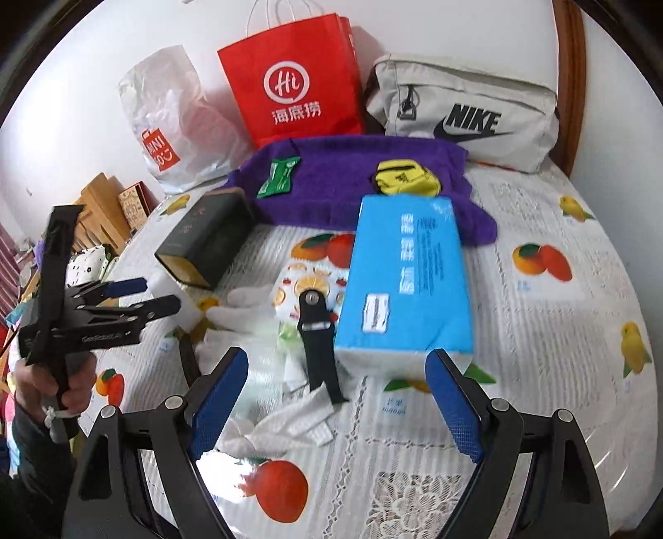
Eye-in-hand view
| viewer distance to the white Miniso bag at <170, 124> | 33 centimeters. |
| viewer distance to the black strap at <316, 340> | 18 centimeters. |
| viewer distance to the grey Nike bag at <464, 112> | 30 centimeters. |
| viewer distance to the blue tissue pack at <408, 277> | 17 centimeters. |
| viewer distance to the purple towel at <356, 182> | 35 centimeters. |
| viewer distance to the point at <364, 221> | 21 centimeters. |
